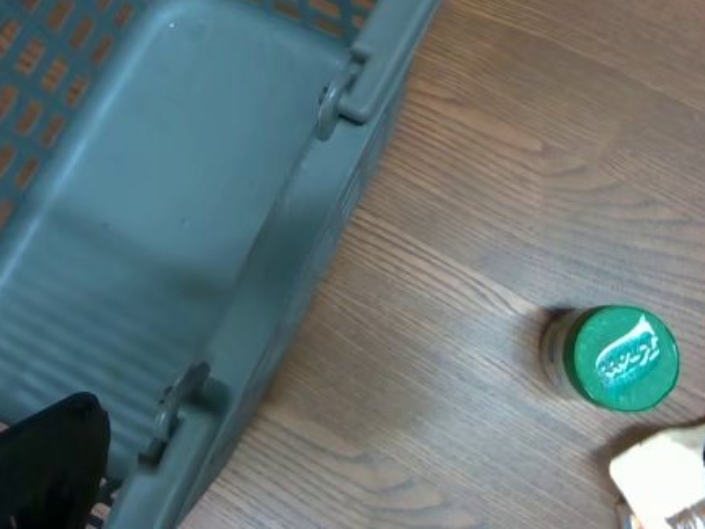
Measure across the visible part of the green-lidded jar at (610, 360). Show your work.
Real size ≈ 6.2 cm
Endpoints: (610, 306), (610, 408)
Size in pixels = 408 − 306 = 102 px
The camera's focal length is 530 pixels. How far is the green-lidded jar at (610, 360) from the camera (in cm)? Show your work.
Distance = focal length × real size / size in pixels = 530 × 6.2 / 102 = 32.2 cm
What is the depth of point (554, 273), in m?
0.420
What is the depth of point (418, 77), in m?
0.452
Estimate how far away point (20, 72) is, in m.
0.359
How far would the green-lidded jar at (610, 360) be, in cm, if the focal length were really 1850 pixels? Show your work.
Distance = focal length × real size / size in pixels = 1850 × 6.2 / 102 = 112.5 cm
